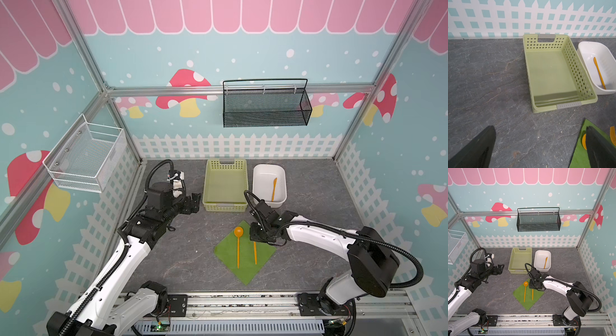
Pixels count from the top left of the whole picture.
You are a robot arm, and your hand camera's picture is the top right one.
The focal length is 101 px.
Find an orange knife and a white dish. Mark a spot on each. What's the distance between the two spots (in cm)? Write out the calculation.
Orange knife: pixel (599, 73), depth ≈ 47.8 cm
White dish: pixel (612, 65), depth ≈ 46.3 cm
Gap in the image plane ≈ 6.1 cm
Depth gap = 47.8 − 46.3 = 1.5 cm
Total distance = √(gap in the image plane² + depth gap²) = √(6.1² + 1.5²) = 6.3 cm
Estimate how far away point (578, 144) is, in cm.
31.6
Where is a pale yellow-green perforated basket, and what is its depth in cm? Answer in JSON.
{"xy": [550, 73], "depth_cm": 43.4}
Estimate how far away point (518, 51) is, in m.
0.472
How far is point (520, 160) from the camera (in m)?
0.276
